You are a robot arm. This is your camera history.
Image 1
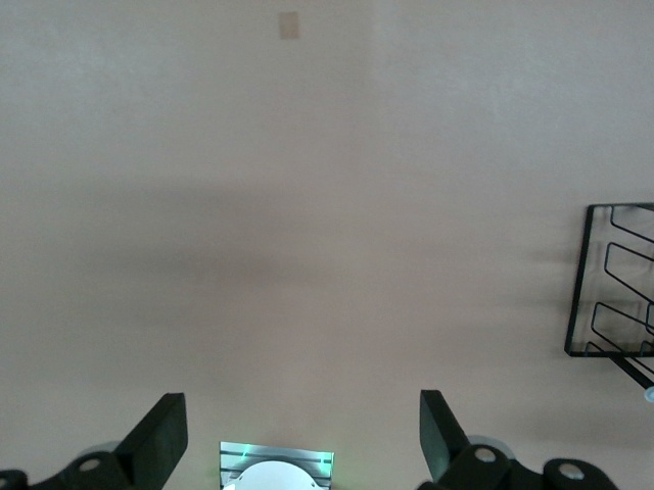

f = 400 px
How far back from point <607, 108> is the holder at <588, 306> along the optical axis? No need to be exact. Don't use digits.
three inches
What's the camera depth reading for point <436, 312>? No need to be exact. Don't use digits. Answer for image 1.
twenty-three inches
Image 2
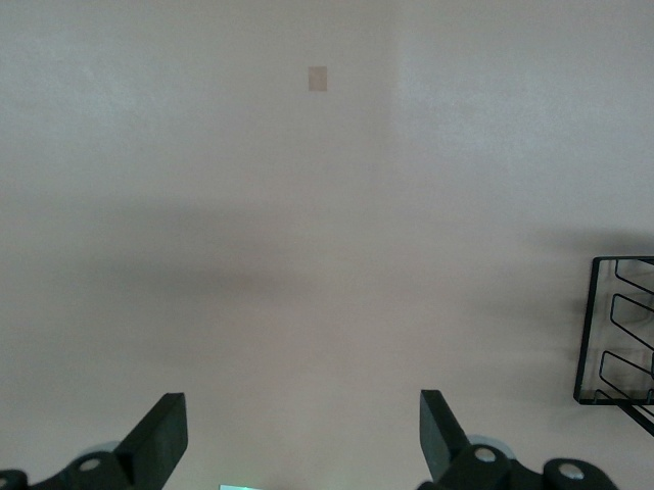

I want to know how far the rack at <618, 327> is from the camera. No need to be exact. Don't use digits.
twenty-two inches
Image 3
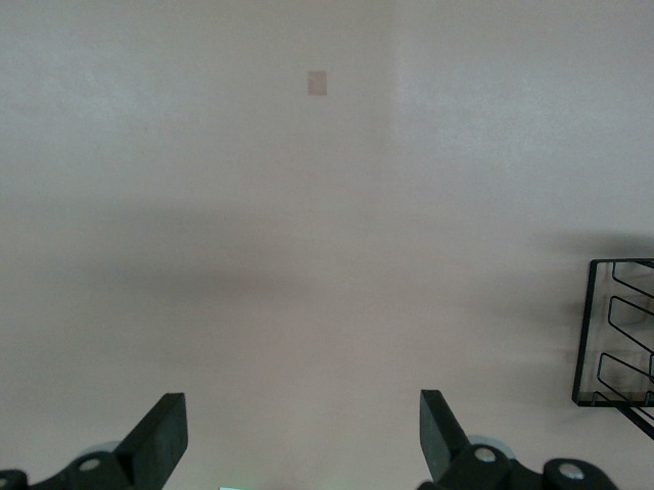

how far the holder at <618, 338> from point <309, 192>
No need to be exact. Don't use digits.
twenty inches
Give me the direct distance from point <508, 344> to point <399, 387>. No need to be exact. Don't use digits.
seven inches
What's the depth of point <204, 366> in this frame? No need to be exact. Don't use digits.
twenty-four inches
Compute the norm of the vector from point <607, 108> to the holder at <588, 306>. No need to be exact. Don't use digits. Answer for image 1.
eleven inches
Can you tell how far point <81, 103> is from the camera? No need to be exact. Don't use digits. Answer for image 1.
twenty inches
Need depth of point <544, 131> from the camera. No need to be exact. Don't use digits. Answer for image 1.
twenty inches
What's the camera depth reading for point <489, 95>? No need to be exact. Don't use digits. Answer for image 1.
nineteen inches
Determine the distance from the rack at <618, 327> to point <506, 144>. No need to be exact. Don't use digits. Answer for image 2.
twelve inches
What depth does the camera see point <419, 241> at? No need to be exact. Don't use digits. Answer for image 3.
twenty-two inches
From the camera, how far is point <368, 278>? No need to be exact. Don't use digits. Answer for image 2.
twenty-two inches
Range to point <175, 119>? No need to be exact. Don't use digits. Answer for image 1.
twenty inches
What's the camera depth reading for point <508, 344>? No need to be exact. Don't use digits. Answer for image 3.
twenty-three inches
